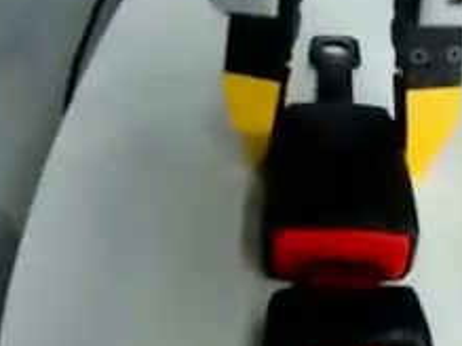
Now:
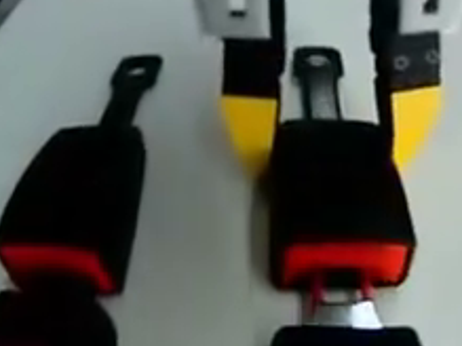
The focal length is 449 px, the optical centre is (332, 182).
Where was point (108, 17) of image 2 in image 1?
out of view
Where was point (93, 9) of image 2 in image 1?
out of view
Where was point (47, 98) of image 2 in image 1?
hidden
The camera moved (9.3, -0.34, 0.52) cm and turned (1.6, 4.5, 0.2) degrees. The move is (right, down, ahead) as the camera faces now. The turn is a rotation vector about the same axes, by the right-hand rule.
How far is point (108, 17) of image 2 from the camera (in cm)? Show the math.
Match in image 1: out of view, so can't triangulate
Depth ~ 28.3 cm
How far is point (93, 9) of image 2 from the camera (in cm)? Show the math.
Match in image 1: out of view, so can't triangulate
Depth ~ 29.2 cm
